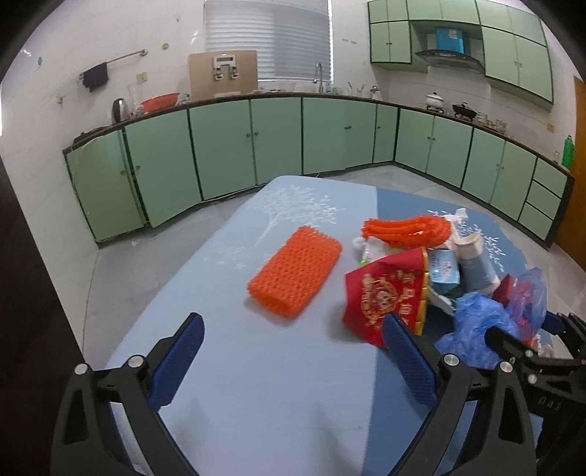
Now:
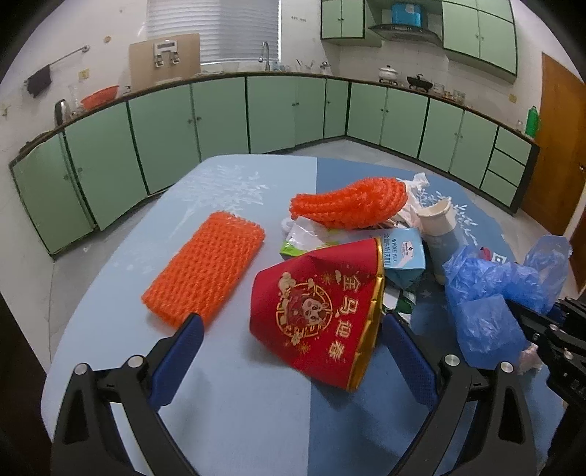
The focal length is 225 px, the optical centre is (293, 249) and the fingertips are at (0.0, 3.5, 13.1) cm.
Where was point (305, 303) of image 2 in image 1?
[379, 294]
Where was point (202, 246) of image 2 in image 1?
[297, 251]
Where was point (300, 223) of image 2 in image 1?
[372, 242]
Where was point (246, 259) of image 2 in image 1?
[330, 265]
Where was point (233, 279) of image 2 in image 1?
[322, 278]
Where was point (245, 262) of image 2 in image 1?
[329, 267]
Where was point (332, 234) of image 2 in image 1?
[395, 250]
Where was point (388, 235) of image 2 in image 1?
[434, 255]
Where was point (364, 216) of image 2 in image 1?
[420, 240]
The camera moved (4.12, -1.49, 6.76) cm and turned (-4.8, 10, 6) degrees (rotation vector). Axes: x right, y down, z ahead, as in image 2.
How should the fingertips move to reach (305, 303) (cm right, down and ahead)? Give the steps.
In image 1: (379, 294)
Lens distortion: small
Without the rotation = (379, 294) rotated by (4.8, -10, -6) degrees = (339, 266)
Shift in y = 266 - 303 = -37 px
Pixels from centre = 266 - 249 = 17 px
Depth = (focal length × move down - pixels from centre × move ahead) / shift = (225 × (-1.49) - 17 × 6.76) / (-37) = (-335.25 - 114.92) / (-37) = -450.17 / (-37) = 12.2 cm
Right of the camera = (x - centre x) × depth / focal length = (305 - 293) × 12.2 / 225 = 0.7 cm
Down from the camera = (y - centre y) × depth / focal length = (303 - 249) × 12.2 / 225 = 2.9 cm
From the fingertips = (right, down, depth) - fingertips = (0.7, 2.9, 12.2) - (0.0, 3.5, 13.1) = (0.7, -0.6, -0.9) cm
Is that point where the fingertips would close? yes
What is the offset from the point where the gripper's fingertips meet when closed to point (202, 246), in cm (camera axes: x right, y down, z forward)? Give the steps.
In image 1: (297, 251)
Lens distortion: too large to triangulate
Depth by eye ≈ 19.6 cm
Right of the camera ≈ -8.4 cm
Down from the camera ≈ -0.3 cm
From the fingertips = (right, down, depth) - fingertips = (-8.4, -0.3, 19.6) - (0.0, 3.5, 13.1) = (-8.4, -3.8, 6.5) cm
Is that point where the fingertips would close? no
